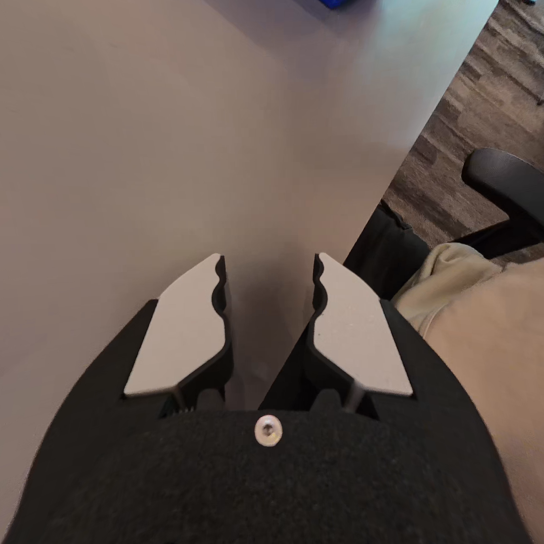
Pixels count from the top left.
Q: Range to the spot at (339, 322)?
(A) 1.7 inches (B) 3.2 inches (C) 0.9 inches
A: (B)
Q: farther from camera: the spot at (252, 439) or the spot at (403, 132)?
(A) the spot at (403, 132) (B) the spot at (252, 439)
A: (A)
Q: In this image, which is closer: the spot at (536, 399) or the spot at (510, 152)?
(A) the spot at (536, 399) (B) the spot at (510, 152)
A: (A)
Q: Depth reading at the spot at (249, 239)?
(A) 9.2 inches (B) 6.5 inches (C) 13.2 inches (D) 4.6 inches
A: (B)
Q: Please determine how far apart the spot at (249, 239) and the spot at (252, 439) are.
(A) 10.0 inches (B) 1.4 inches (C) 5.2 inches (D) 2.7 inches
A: (C)
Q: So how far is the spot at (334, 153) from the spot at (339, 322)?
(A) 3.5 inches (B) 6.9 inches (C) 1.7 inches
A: (B)
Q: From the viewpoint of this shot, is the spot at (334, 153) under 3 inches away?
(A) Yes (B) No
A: (B)
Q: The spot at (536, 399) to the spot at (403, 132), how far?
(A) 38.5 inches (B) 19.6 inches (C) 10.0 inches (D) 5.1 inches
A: (C)
